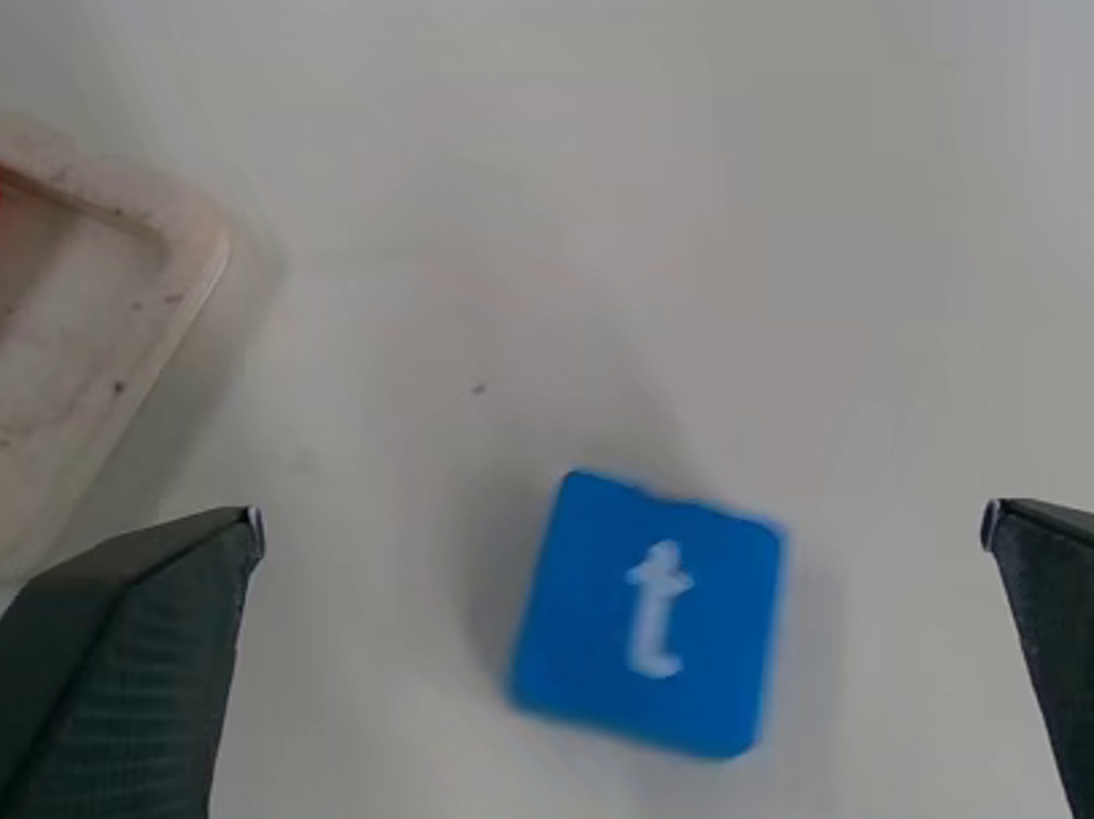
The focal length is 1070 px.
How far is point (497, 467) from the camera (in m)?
0.148
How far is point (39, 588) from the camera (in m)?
0.074
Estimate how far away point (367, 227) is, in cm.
16.0
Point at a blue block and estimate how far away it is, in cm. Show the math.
Pixel: (653, 591)
Opposite edges: (534, 584), (768, 648)
Span in pixels = √((768 − 534)² + (648 − 584)²) = 243 px
Real span ≈ 3.0 cm
Depth = focal length × real span / span in pixels = 1070 × 3.0 / 243 = 13.2 cm
